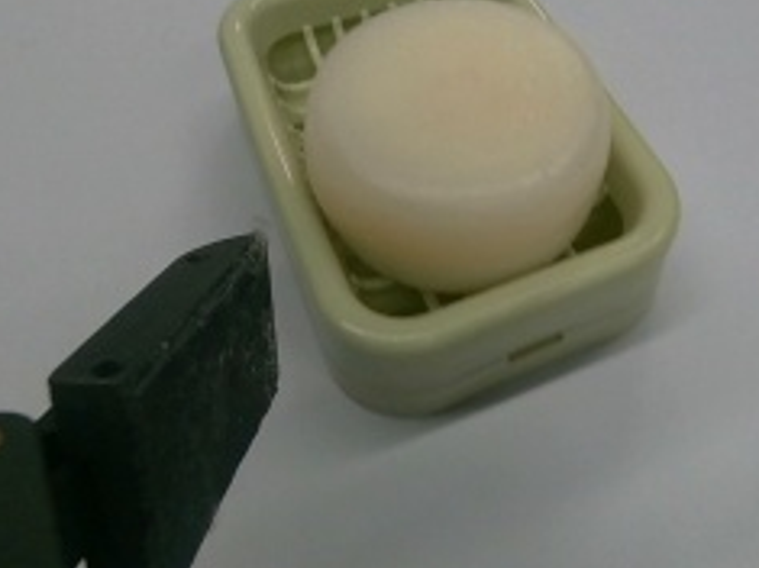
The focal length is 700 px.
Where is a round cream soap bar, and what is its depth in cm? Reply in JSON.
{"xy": [457, 162], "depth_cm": 14.0}
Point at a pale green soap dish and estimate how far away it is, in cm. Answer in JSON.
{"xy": [624, 259], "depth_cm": 14.9}
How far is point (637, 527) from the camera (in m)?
0.148
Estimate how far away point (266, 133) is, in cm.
16.8
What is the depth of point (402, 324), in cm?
14.0
